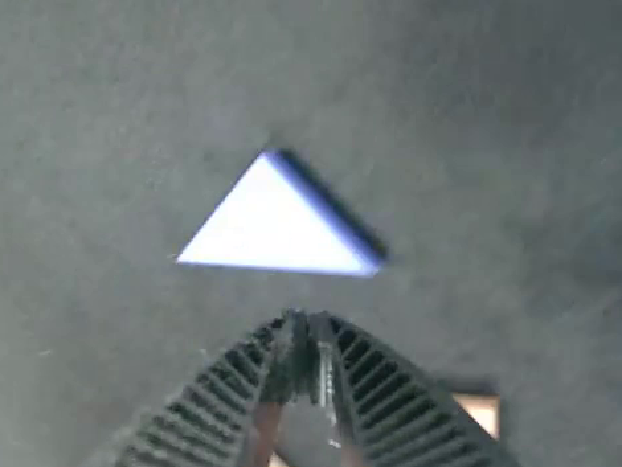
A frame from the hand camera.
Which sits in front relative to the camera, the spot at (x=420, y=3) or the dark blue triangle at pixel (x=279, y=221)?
spot at (x=420, y=3)
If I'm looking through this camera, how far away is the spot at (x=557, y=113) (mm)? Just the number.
157
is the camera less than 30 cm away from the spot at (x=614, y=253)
yes
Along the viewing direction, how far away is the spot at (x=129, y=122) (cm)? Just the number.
21.3
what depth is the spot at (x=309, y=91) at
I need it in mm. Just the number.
183
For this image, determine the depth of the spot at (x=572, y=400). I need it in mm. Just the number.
171
